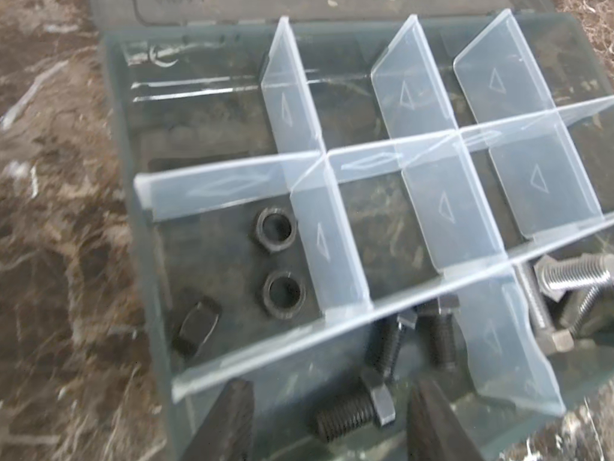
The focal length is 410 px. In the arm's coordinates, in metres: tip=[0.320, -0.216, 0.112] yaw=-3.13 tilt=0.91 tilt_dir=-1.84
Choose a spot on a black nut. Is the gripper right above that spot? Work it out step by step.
Black nut: at (199, 322)
Where the gripper would land: (247, 383)
Gap right in the picture: about -0.024 m
Gap up in the picture: about 0.023 m
Picture right, in the arm's axes = (cos(yaw), sin(yaw)) = (cos(-3.13), sin(-3.13)) = (-1.000, -0.012)
Picture up, in the arm's axes = (-sin(yaw), cos(yaw)) = (0.012, -1.000)
Move = gap right * picture right + gap up * picture up = -0.024 * (-1.000, -0.012) + 0.023 * (0.012, -1.000) = (0.024, -0.023) m
Target = tip + move = (0.320, -0.216) + (0.024, -0.023) = (0.344, -0.239) m
Distance to move = sqrt(0.024^2 + (-0.023)^2) = 0.033 m
Lined up (within 0.02 m)? 0.033 >= 0.02, so no
